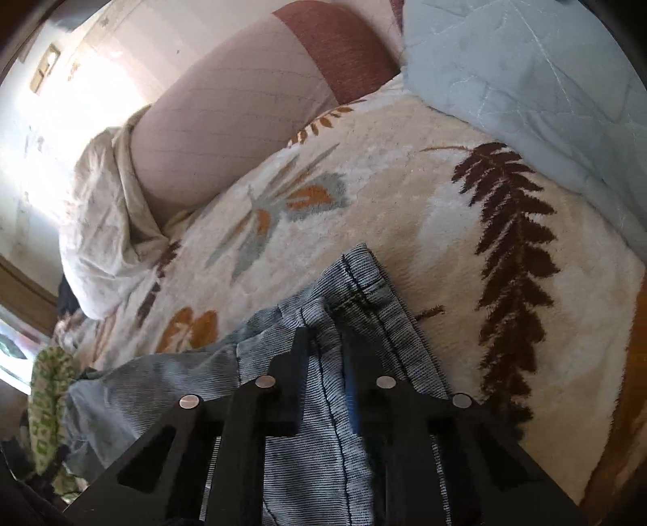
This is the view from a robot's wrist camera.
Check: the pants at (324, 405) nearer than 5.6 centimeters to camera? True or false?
false

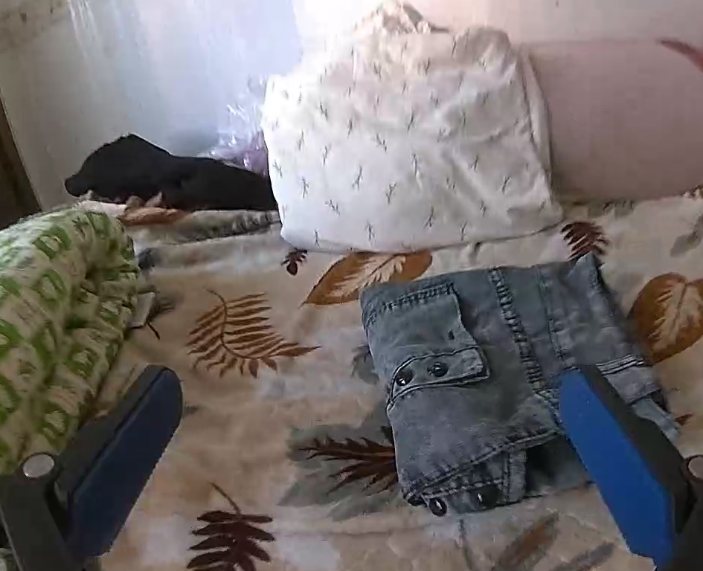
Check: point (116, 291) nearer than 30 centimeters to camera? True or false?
false

